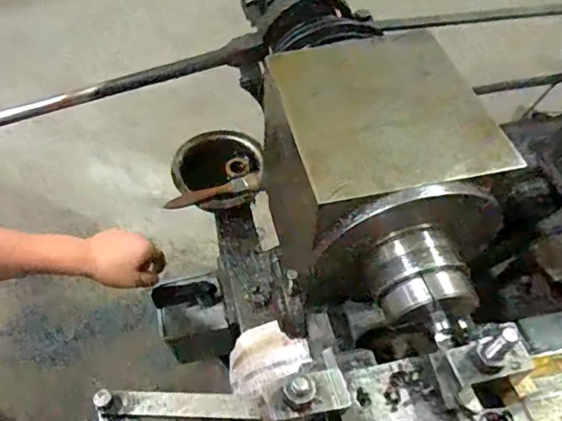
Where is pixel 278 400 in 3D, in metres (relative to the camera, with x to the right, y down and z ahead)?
(-0.003, 0.126, 0.342)

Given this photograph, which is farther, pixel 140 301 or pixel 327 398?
pixel 140 301

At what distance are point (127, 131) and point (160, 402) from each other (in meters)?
1.454

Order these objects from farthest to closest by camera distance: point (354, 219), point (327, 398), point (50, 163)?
point (50, 163) > point (354, 219) > point (327, 398)

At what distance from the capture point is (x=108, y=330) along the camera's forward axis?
1.371 metres

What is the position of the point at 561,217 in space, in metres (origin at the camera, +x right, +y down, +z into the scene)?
(0.304, 0.007, 0.596)

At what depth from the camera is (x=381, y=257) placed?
15.76 inches

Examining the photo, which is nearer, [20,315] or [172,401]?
[172,401]

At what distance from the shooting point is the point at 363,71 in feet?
1.465

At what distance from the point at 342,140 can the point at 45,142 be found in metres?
1.441

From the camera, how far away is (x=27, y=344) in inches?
51.65

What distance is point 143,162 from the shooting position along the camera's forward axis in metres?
1.648

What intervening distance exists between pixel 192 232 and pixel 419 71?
1177mm

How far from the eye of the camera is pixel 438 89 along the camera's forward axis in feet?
1.432

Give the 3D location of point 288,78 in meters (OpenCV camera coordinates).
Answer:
(0.005, -0.119, 0.454)

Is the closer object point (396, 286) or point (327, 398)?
point (327, 398)

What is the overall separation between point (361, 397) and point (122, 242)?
0.311m

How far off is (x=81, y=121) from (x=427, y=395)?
1.506 metres

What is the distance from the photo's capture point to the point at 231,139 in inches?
28.81

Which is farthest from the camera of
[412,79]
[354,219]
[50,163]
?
[50,163]

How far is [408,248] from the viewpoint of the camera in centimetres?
39.3

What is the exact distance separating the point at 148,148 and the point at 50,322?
2.323 ft

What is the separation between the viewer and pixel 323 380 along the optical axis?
1.136 ft
